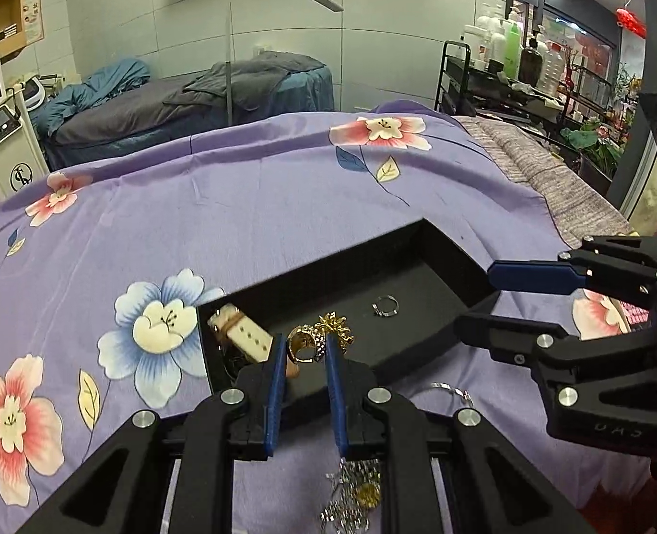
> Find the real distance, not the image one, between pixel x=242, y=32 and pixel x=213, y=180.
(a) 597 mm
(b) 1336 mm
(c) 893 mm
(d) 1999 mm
(b) 1336 mm
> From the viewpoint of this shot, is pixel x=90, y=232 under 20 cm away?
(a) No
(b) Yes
(a) No
